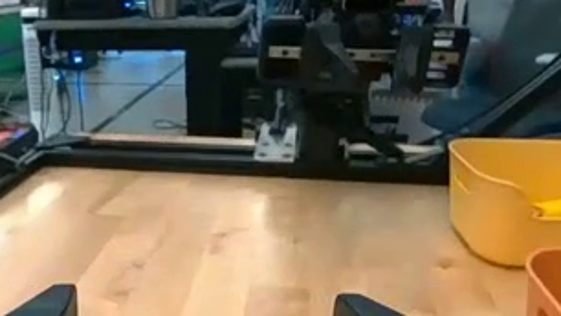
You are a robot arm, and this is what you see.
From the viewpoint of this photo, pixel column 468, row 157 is 63.7 cm away.
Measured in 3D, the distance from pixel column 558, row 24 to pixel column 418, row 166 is 187.9 cm.
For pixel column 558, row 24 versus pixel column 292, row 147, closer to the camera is pixel column 292, row 147.
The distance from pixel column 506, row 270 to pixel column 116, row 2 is 109.1 cm.
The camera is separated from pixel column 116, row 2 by 135.3 cm.
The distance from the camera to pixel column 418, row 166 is 74.9 cm.
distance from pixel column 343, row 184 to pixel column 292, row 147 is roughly 9.1 cm
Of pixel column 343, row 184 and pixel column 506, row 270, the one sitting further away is pixel column 343, row 184.
